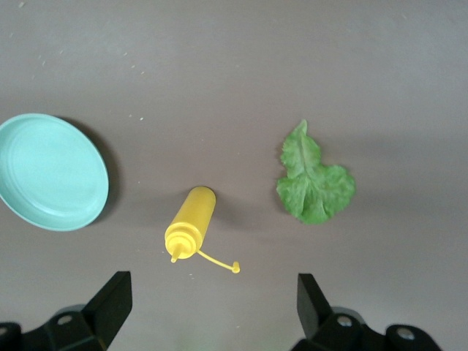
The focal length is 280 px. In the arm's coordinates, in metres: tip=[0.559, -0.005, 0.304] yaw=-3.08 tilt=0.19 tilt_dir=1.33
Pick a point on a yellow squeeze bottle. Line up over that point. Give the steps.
Yellow squeeze bottle: pixel (184, 235)
Where the gripper would land: (238, 157)
Gap right in the picture ~ -0.059 m
Gap up in the picture ~ -0.060 m
Picture right, in the arm's axes = (cos(yaw), sin(yaw)) = (cos(-3.08), sin(-3.08)) = (-0.998, -0.062)
Picture up, in the arm's axes = (-sin(yaw), cos(yaw)) = (0.062, -0.998)
Move = gap right * picture right + gap up * picture up = -0.059 * (-0.998, -0.062) + (-0.060) * (0.062, -0.998) = (0.055, 0.064) m
New position = tip + move = (0.559, -0.005) + (0.055, 0.064) = (0.614, 0.059) m
Distance to move = sqrt(0.055**2 + 0.064**2) = 0.084 m
Lined up already (within 0.02 m)? 0.084 >= 0.02, so no
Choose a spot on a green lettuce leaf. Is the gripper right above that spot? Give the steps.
Green lettuce leaf: pixel (316, 190)
Where the gripper would land: (238, 157)
Gap right in the picture ~ 0.125 m
Gap up in the picture ~ -0.050 m
Picture right, in the arm's axes = (cos(yaw), sin(yaw)) = (cos(-3.08), sin(-3.08)) = (-0.998, -0.062)
Picture up, in the arm's axes = (-sin(yaw), cos(yaw)) = (0.062, -0.998)
Move = gap right * picture right + gap up * picture up = 0.125 * (-0.998, -0.062) + (-0.050) * (0.062, -0.998) = (-0.128, 0.042) m
New position = tip + move = (0.559, -0.005) + (-0.128, 0.042) = (0.431, 0.037) m
Distance to move = sqrt((-0.128)**2 + 0.042**2) = 0.135 m
Lined up (within 0.02 m)? 0.135 >= 0.02, so no
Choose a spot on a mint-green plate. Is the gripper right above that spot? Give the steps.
Mint-green plate: pixel (54, 180)
Where the gripper would land: (238, 157)
Gap right in the picture ~ -0.315 m
Gap up in the picture ~ -0.041 m
Picture right, in the arm's axes = (cos(yaw), sin(yaw)) = (cos(-3.08), sin(-3.08)) = (-0.998, -0.062)
Picture up, in the arm's axes = (-sin(yaw), cos(yaw)) = (0.062, -0.998)
Move = gap right * picture right + gap up * picture up = -0.315 * (-0.998, -0.062) + (-0.041) * (0.062, -0.998) = (0.312, 0.060) m
New position = tip + move = (0.559, -0.005) + (0.312, 0.060) = (0.871, 0.055) m
Distance to move = sqrt(0.312**2 + 0.060**2) = 0.318 m
Lined up (within 0.02 m)? 0.318 >= 0.02, so no
